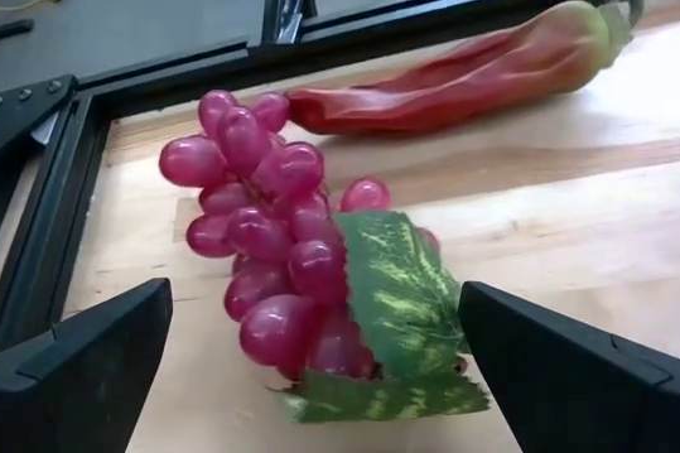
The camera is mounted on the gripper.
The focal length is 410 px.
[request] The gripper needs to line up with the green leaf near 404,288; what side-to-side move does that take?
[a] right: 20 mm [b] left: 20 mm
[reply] a
